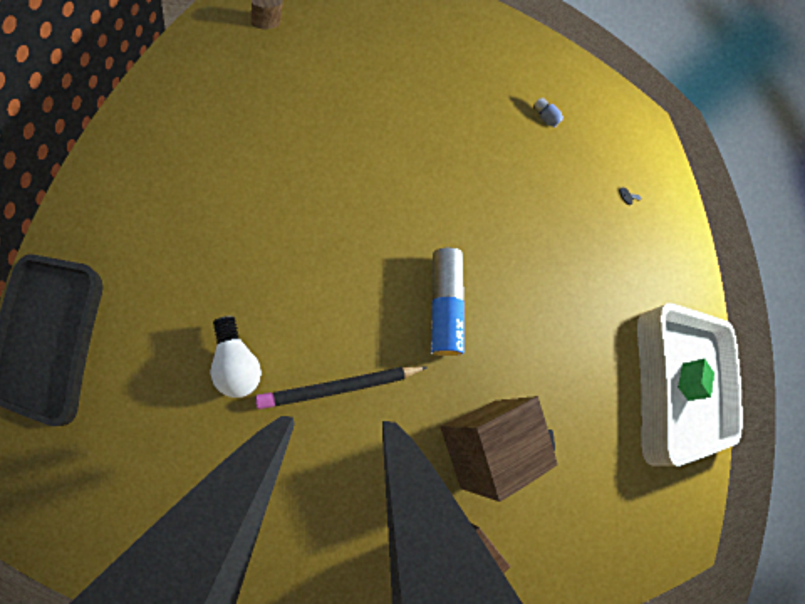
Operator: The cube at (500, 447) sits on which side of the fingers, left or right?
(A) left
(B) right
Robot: B
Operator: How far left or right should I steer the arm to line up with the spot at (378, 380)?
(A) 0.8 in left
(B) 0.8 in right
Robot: B
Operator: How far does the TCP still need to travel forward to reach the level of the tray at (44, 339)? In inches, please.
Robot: 0.8 in
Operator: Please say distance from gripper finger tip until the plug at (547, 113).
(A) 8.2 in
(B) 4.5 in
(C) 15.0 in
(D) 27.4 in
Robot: C
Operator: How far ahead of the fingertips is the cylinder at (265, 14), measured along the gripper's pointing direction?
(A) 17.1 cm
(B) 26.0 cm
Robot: A
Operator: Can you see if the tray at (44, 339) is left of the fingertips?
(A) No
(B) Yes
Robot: B
